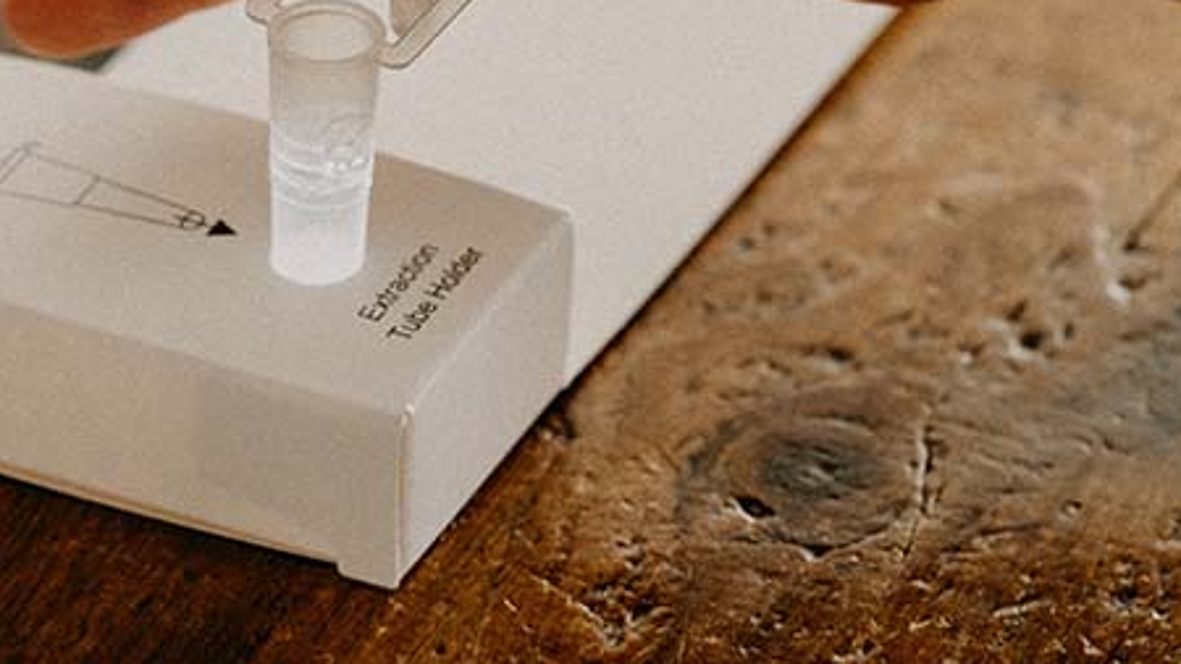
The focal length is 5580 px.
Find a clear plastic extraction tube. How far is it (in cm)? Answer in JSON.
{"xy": [321, 137], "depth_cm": 51.5}
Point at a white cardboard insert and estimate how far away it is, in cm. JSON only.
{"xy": [164, 316], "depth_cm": 51.3}
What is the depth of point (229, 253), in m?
0.523
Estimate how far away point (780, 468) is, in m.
0.528
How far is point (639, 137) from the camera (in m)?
0.565
